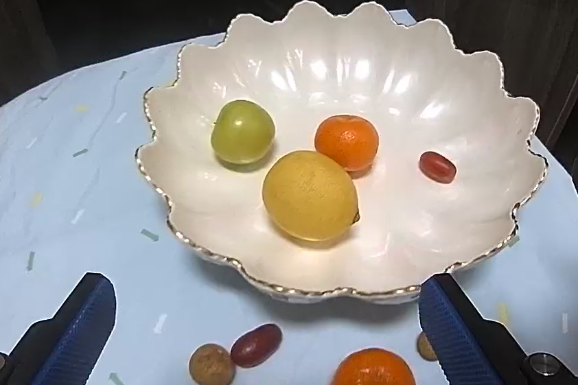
<question>I need the width of the green fruit @ (243, 134).</question>
<answer>44 millimeters.</answer>
<question>Quick one: is the lemon @ (307, 193) under 80 millimeters wide?</question>
<answer>Yes.</answer>
